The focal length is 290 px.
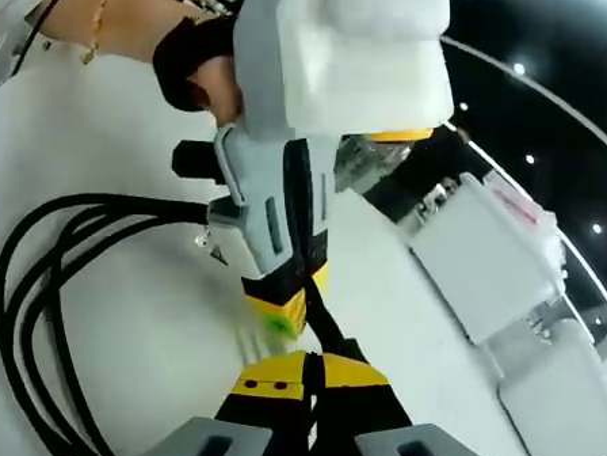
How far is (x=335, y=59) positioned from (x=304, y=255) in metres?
0.104

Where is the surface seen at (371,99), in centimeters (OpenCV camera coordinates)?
(1.9, -3.6, 7.3)

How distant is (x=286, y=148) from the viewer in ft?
0.408

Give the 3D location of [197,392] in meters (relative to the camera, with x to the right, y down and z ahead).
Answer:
(-0.048, 0.073, 0.106)

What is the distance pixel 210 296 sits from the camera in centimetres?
15.4

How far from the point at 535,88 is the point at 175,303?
338.6 centimetres

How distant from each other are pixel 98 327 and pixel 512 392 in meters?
0.708

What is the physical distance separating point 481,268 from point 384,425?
0.689m

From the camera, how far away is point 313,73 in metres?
0.070

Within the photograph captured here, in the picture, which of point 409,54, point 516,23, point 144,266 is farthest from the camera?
point 516,23

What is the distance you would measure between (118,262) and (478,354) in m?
0.767

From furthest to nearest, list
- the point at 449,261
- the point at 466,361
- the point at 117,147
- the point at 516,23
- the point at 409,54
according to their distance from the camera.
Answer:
the point at 516,23 → the point at 449,261 → the point at 466,361 → the point at 117,147 → the point at 409,54

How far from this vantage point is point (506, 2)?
1.593 meters

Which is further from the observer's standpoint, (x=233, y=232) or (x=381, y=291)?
(x=381, y=291)

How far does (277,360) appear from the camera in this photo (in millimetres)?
99

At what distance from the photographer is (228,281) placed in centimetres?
17.4

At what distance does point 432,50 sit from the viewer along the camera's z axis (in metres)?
0.064

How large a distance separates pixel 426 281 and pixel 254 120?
26.33 inches

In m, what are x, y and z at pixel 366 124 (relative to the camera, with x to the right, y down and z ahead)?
(0.018, -0.030, 0.078)

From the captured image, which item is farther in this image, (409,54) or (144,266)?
(144,266)

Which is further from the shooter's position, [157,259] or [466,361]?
[466,361]

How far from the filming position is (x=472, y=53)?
2687 mm

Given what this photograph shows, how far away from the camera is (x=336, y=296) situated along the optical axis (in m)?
0.268
